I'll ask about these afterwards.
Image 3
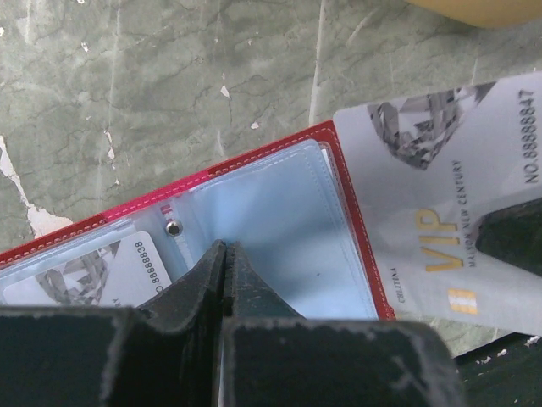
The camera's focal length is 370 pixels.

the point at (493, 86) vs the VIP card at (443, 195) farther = VIP card at (443, 195)
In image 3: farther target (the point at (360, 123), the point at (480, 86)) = point at (360, 123)
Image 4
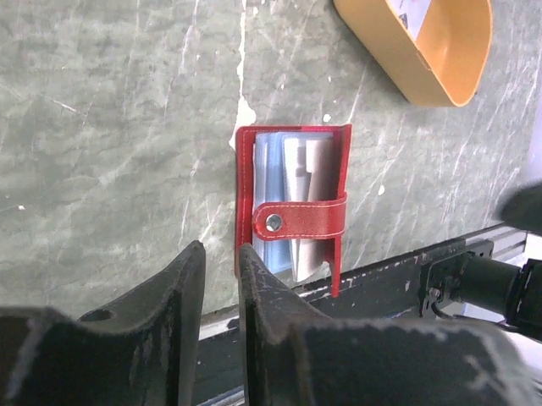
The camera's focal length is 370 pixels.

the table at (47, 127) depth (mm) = 159
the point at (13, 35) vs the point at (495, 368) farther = point at (13, 35)
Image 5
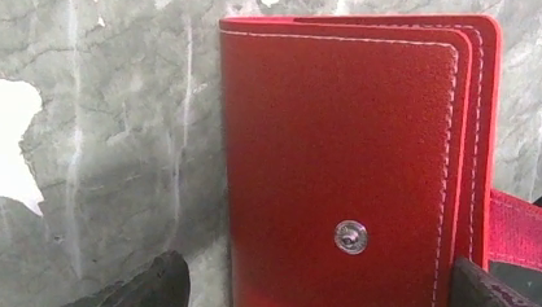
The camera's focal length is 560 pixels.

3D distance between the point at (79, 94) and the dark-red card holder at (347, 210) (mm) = 74
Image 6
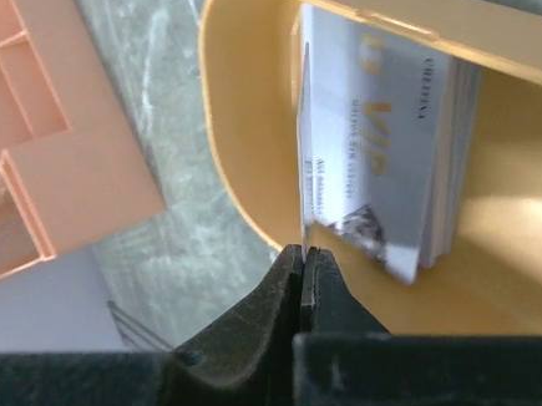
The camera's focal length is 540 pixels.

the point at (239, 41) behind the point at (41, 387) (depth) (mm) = 172
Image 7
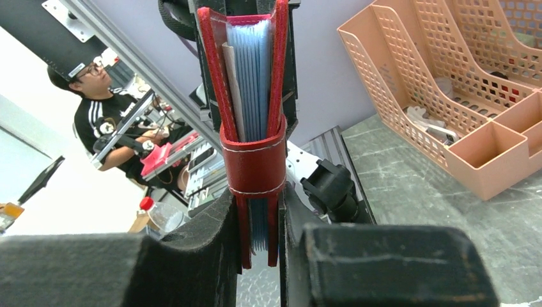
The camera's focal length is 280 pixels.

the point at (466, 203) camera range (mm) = 474
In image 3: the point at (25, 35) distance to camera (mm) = 119
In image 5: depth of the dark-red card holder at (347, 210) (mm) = 143
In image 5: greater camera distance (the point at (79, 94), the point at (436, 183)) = point at (79, 94)
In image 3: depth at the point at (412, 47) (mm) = 160
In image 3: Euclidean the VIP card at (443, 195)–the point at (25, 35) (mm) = 146
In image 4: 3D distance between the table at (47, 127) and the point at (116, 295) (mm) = 96
